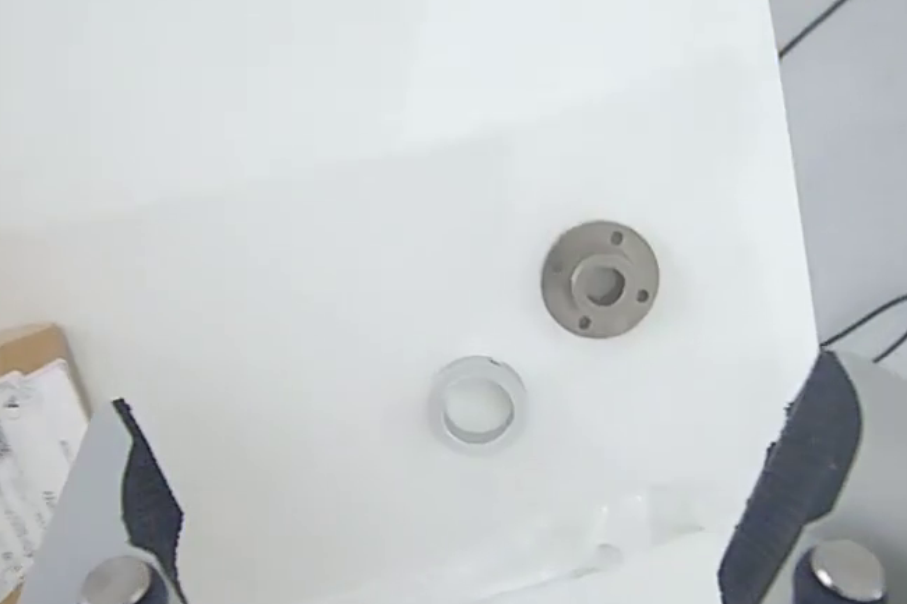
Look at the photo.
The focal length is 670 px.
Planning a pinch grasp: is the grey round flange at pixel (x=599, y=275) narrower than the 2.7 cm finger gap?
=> no
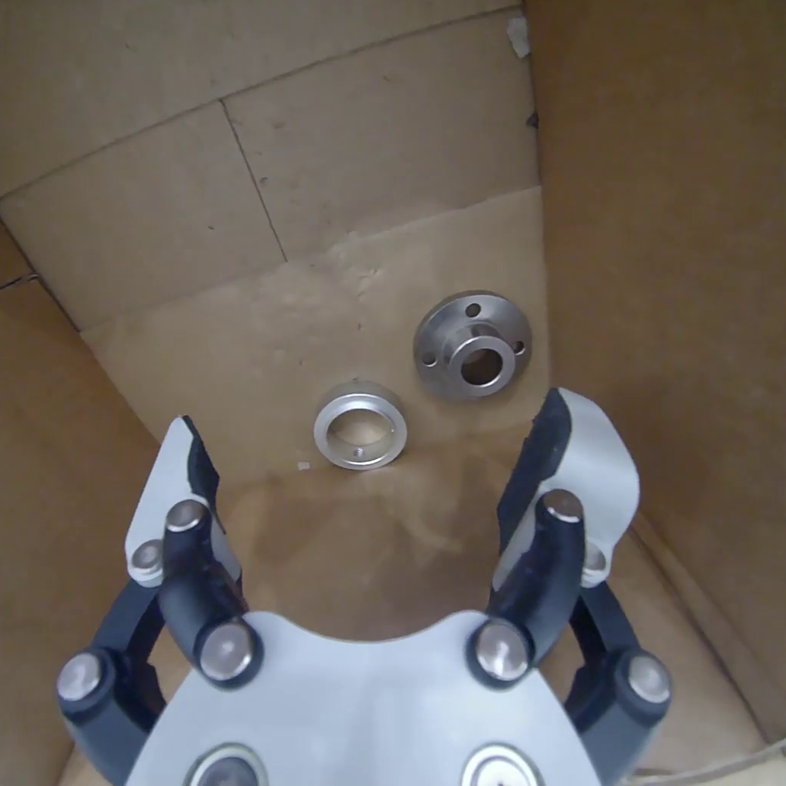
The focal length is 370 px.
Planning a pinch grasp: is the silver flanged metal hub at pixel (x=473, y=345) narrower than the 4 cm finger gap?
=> no
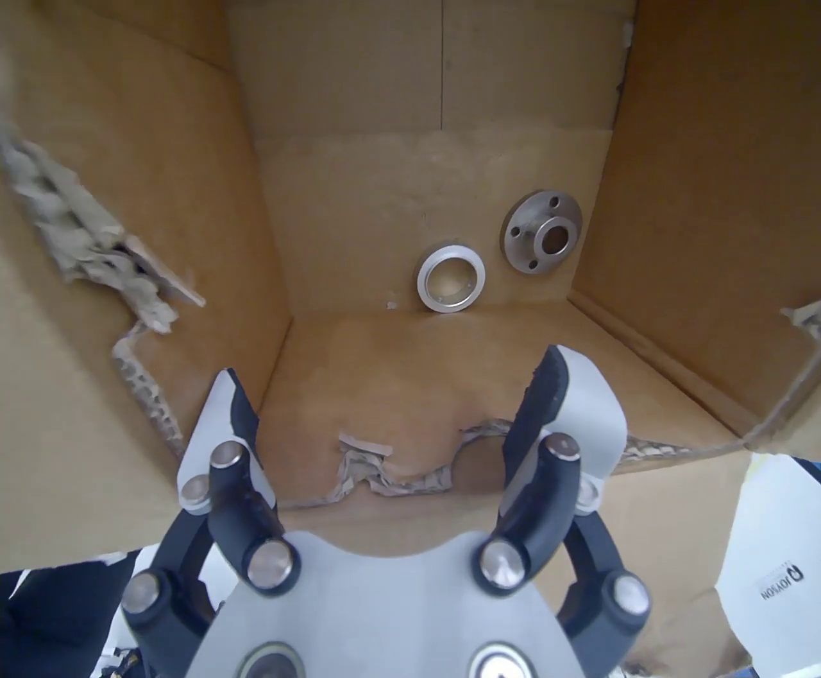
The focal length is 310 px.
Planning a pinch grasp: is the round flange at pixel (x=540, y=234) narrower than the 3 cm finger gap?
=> no
